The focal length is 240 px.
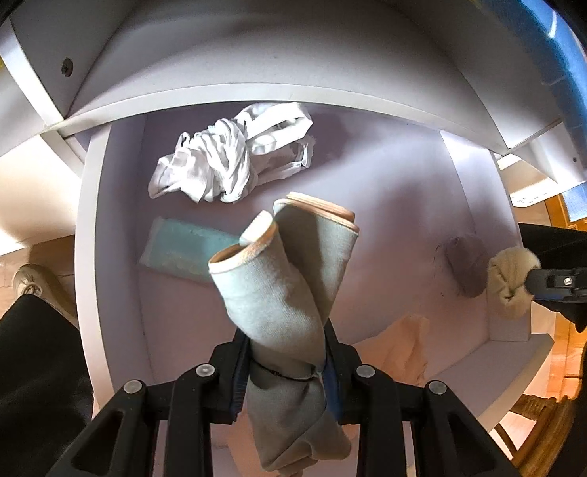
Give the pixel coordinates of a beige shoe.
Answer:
[34,283]

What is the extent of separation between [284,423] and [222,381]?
0.129 feet

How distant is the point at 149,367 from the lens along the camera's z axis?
0.18 m

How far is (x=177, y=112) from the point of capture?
258mm

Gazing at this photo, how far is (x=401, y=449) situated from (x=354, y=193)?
10.60 inches

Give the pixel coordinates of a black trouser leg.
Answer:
(20, 364)

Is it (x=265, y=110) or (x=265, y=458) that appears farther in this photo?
(x=265, y=110)

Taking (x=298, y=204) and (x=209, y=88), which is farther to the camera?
(x=209, y=88)

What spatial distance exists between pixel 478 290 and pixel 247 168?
379 millimetres

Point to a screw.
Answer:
(67, 66)

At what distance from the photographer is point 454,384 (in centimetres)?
25.1

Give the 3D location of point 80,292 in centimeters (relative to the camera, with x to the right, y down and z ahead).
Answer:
(-13.7, 3.1, 10.9)

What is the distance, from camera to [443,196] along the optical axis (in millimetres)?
338

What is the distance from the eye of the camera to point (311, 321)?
0.283 ft

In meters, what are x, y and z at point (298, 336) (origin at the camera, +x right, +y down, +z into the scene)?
(0.002, 0.036, 0.084)

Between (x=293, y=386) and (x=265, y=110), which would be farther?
(x=265, y=110)

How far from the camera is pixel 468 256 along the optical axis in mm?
308

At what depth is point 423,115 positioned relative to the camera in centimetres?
19.6

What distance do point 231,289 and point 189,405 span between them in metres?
0.04

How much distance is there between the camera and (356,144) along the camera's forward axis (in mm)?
307
